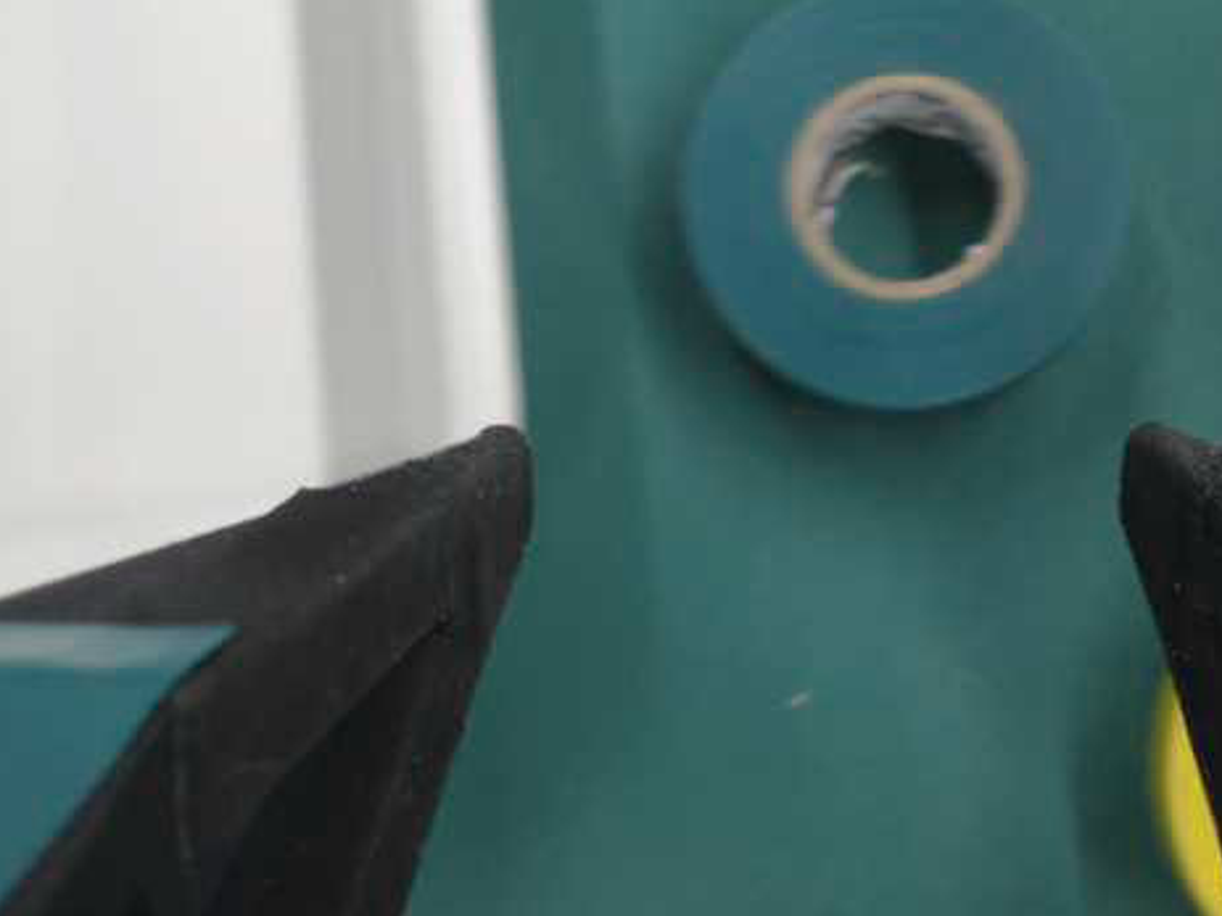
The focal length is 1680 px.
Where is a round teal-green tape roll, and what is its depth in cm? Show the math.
Position in the image: (925, 56)
Edge pixels: (684, 192), (1125, 192)
Apparent size = 1125 - 684 = 441 px
True size ≈ 7.0 cm
Depth = focal length · true size / apparent size = 1680 · 7.0 / 441 = 26.7 cm
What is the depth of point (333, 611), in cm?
11.5
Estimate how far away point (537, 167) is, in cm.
28.8
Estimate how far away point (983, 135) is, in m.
0.27
